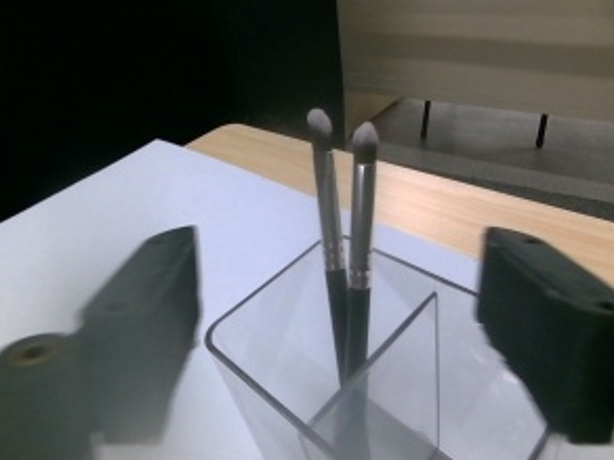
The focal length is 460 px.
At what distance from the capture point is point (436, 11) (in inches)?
51.36

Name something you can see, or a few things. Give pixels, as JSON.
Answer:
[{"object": "clear acrylic organiser", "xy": [276, 387]}]

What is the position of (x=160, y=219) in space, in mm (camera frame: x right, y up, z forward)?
(-125, 9, 386)

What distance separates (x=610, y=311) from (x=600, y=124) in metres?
1.887

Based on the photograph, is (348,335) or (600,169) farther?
(600,169)

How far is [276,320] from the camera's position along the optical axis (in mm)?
154

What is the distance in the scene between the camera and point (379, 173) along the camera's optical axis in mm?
417

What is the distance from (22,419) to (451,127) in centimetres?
193.1

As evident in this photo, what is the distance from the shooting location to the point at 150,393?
7.2 cm

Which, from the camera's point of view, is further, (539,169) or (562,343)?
(539,169)

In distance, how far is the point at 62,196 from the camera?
1.499 feet

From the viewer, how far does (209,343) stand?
0.131 m

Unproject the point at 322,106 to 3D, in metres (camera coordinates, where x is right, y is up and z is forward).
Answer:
(0.043, 0.341, 1.254)

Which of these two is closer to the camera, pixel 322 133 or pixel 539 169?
pixel 322 133

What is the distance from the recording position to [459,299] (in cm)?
13.3

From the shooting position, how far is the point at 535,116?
1.756m

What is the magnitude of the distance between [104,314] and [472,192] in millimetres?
350

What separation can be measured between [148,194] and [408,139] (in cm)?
153.9
